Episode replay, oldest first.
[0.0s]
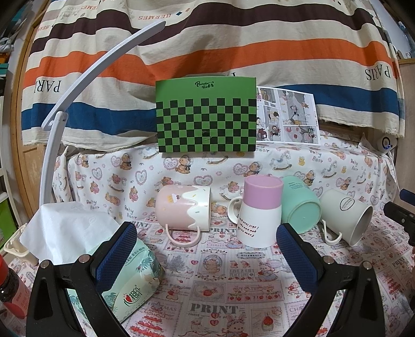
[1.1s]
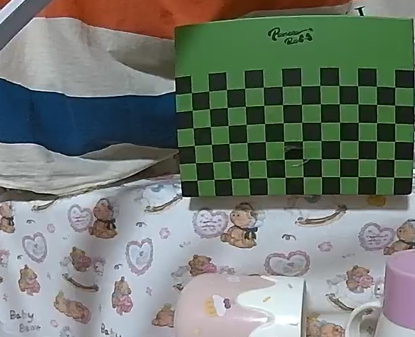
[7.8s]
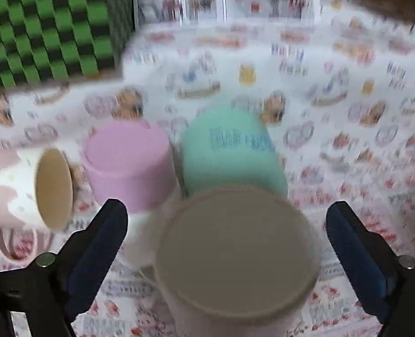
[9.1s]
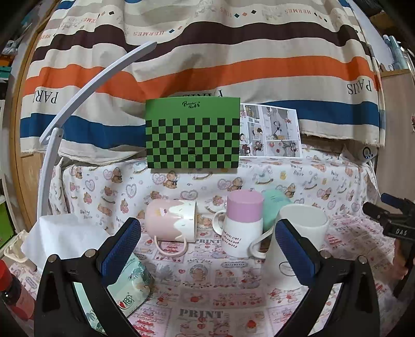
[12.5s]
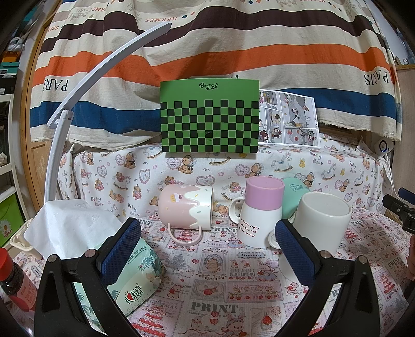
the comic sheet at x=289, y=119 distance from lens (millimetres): 371
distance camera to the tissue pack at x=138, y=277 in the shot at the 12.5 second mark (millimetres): 138
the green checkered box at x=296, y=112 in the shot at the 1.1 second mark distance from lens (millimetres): 272
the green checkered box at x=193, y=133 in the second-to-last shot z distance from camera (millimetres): 276
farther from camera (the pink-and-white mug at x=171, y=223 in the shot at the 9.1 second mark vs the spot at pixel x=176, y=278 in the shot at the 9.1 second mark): pink-and-white mug at x=171, y=223 in the shot at the 9.1 second mark
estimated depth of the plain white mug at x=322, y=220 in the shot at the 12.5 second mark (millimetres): 130
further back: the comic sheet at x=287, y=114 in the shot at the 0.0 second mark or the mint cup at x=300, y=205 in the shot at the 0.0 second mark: comic sheet
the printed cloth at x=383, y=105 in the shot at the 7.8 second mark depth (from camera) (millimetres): 264
